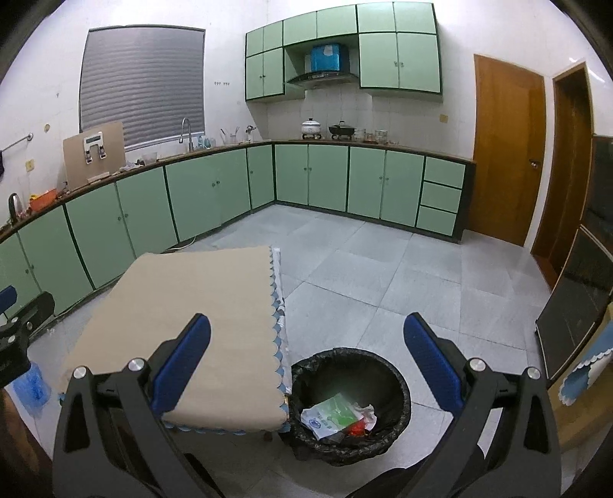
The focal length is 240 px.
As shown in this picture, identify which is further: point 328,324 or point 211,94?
point 211,94

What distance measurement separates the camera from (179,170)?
1.59m

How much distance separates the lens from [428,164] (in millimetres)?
1700

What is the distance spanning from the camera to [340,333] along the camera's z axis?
1.06 m

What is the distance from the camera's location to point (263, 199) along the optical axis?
2.57m

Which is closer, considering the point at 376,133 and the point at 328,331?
the point at 328,331

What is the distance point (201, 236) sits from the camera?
2.02 m

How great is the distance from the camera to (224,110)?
2254 mm

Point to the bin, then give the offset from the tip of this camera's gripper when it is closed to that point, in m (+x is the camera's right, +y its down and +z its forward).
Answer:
(399, 387), offset (0.246, 0.337, 0.395)

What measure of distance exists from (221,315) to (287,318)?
70.5 cm

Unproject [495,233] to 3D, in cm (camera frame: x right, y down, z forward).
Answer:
(205.7, -18.0, 196.4)

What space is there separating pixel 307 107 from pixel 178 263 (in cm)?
261.0

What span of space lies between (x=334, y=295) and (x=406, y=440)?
2.894 ft

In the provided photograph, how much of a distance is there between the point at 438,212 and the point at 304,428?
1944mm

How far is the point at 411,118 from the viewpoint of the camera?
6.530 ft

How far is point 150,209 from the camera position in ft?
4.83

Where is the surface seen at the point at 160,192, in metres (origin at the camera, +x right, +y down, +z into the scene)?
(-1.135, -0.447, 1.506)

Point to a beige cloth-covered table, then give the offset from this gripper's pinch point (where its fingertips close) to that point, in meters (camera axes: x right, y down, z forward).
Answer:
(169, 297), offset (-0.372, 0.089, 0.411)

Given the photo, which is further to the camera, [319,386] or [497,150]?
[497,150]
